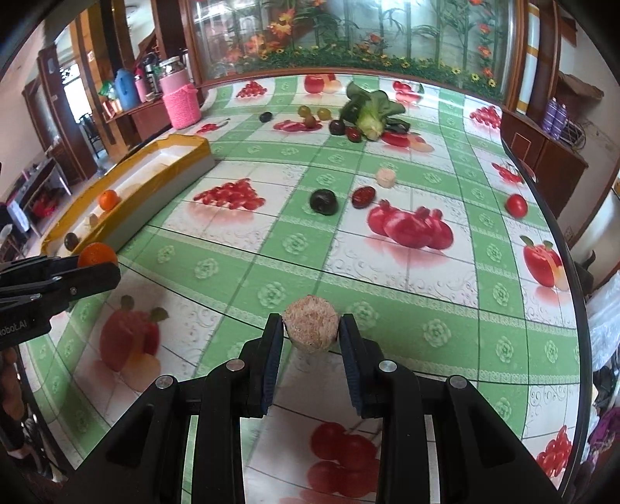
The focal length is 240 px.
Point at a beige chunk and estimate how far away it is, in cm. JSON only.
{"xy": [310, 321], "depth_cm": 11.4}
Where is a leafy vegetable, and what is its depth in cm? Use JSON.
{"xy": [369, 111], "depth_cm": 30.7}
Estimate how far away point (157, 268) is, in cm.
19.8
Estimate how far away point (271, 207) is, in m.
0.235
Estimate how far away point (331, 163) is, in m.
0.280
